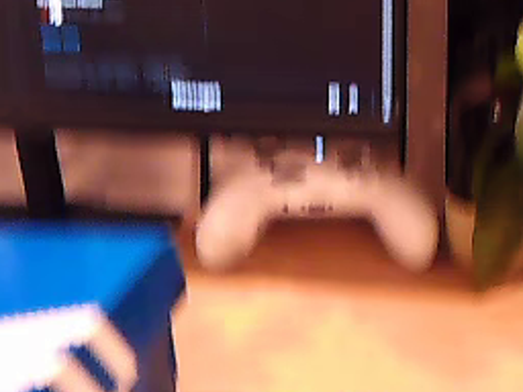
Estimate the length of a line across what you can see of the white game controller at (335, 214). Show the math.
Real size ≈ 15.1 cm
Opposite edges: (201, 214), (436, 214)
Apparent size = 436 - 201 = 235 px
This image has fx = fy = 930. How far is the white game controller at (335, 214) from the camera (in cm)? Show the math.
Distance = focal length * real size / apparent size = 930 * 15.1 / 235 = 59.8 cm
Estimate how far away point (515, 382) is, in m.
0.46
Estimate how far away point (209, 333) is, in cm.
52.3
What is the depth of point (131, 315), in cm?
33.7
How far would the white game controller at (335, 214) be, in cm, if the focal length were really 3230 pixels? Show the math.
Distance = focal length * real size / apparent size = 3230 * 15.1 / 235 = 207.5 cm
